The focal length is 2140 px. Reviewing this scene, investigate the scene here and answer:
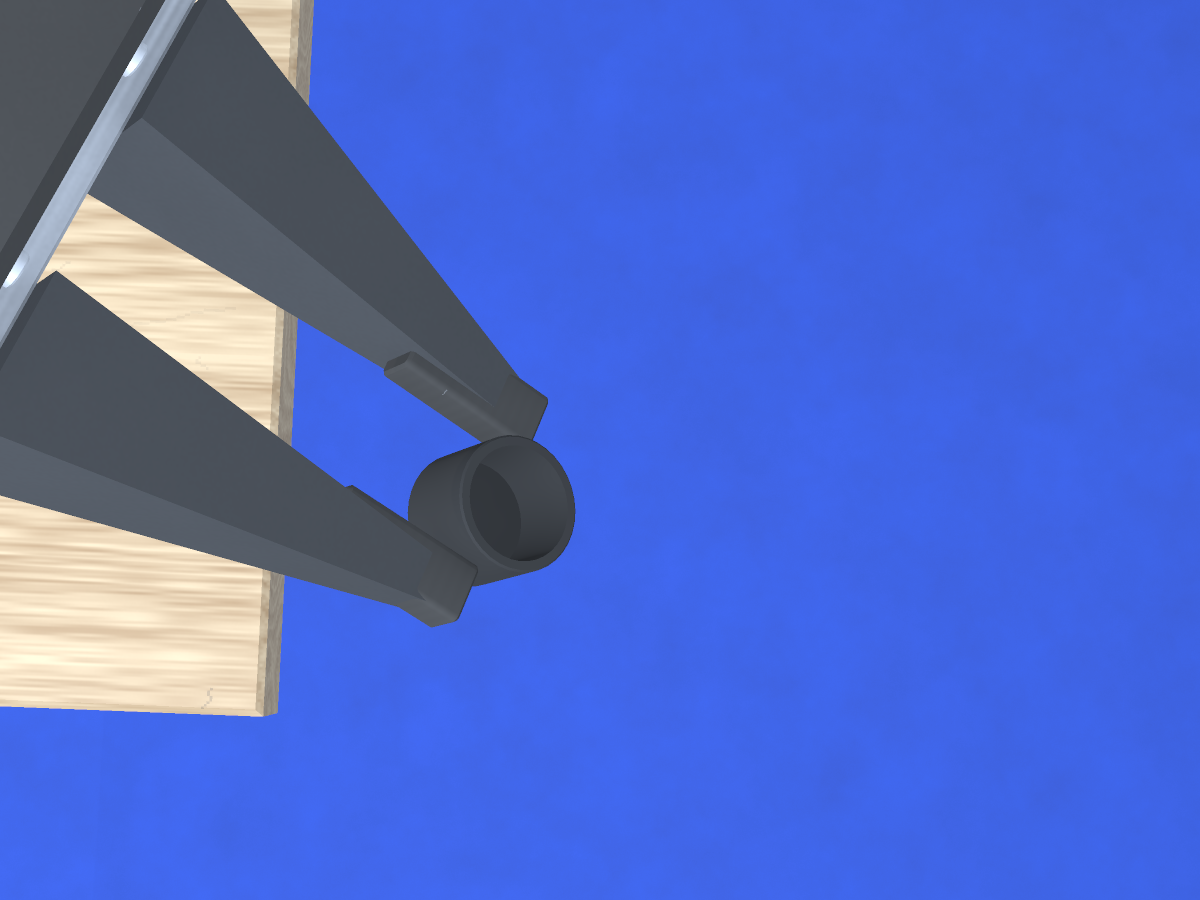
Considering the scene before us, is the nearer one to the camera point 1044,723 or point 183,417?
point 183,417

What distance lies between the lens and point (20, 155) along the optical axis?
0.26 meters

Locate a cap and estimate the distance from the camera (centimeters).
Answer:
(497, 506), 32.2 centimeters

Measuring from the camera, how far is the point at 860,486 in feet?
5.07

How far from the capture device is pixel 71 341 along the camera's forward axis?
268 mm

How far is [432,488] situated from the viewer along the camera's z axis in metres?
0.31

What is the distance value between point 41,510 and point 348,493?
339 millimetres

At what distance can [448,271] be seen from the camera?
156.1 centimetres

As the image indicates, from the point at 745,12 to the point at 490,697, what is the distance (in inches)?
21.00

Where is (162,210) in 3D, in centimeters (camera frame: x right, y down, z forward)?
(-6.1, -3.3, 29.8)

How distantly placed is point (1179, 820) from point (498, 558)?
4.314 feet

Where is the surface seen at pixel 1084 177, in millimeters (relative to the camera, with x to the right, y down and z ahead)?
(353, -199, 1564)

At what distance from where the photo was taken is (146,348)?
275 mm

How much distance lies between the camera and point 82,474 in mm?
269

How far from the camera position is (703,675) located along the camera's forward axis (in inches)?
60.46

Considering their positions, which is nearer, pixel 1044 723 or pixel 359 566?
pixel 359 566

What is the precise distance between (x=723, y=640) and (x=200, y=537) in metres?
1.26

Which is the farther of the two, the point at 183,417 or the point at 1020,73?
the point at 1020,73
